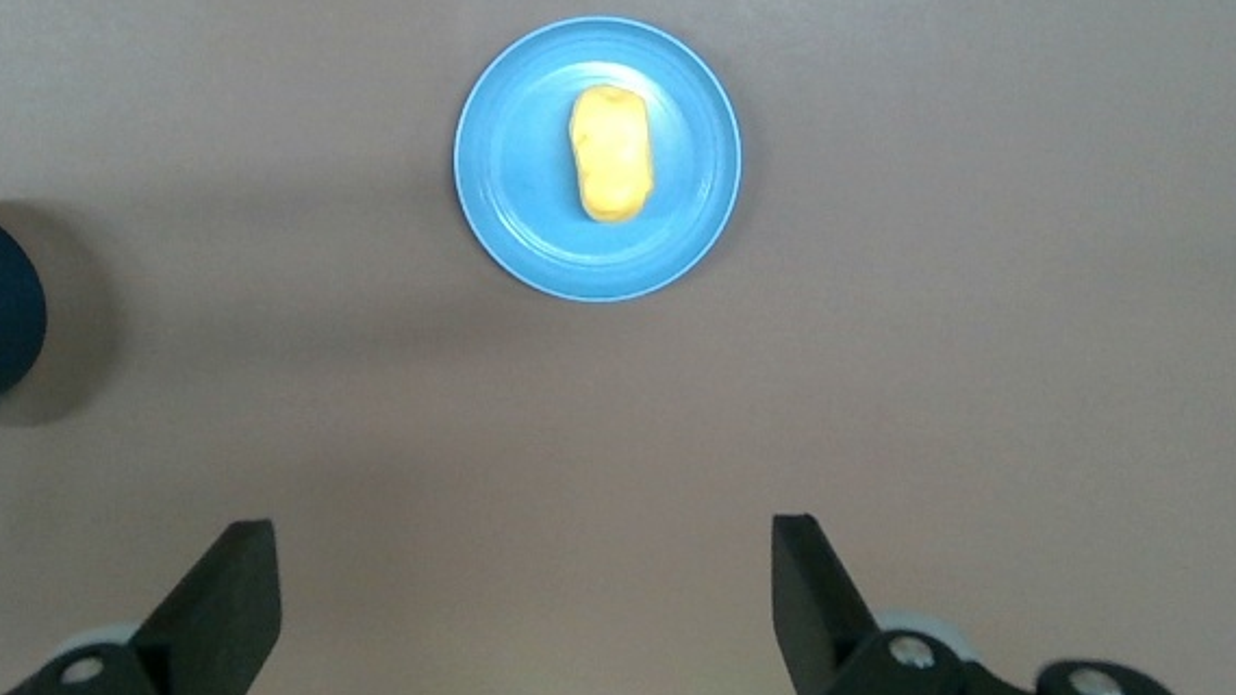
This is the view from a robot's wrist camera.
The real-world width of the plate at <515, 166> is close to 19.7 centimeters.
The distance from the camera to the plate at <515, 166> is 59.5 centimeters.
